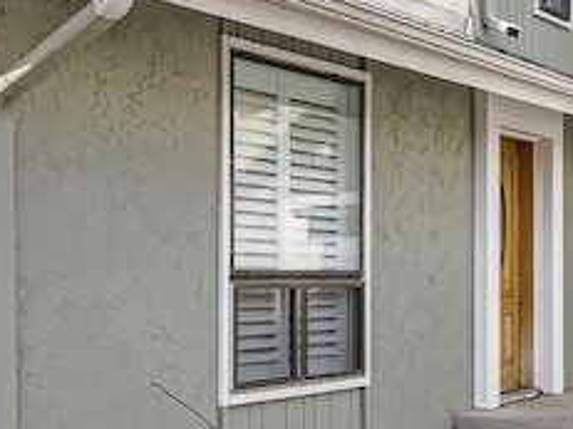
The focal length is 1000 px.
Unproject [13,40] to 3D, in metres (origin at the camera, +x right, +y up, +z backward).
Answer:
(-1.13, 0.71, -4.34)

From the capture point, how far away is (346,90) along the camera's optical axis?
236 inches

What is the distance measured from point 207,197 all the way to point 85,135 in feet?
2.47

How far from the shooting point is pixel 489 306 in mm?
6966

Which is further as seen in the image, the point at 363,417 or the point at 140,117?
the point at 363,417

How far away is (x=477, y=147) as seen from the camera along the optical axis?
275 inches

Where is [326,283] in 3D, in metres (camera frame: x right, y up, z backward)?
(0.23, -0.40, -5.77)

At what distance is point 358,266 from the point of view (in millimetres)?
6008

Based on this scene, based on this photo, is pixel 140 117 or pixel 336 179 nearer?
pixel 140 117

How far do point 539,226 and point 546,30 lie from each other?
1554 mm

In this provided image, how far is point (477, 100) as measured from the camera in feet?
23.0

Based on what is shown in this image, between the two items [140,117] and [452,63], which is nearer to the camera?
[140,117]

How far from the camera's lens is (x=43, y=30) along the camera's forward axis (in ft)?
14.5

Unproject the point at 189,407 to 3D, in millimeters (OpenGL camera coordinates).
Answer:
(-468, -949, -4894)

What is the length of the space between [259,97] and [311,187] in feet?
2.04

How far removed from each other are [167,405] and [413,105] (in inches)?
107

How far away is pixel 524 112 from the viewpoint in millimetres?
7485

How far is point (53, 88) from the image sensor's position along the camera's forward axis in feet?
14.6

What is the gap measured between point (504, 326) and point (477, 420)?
3.92 feet

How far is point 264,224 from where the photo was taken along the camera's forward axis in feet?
17.8

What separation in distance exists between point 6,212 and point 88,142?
548mm
